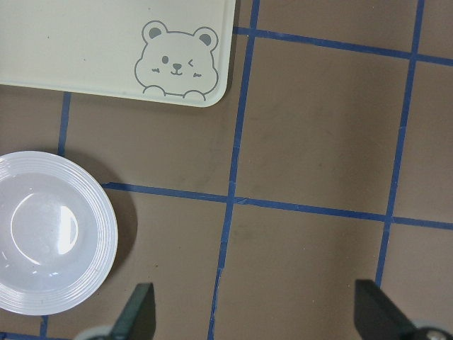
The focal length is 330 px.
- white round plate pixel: (49, 234)
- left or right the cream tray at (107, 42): left
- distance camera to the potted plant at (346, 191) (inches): not in the image
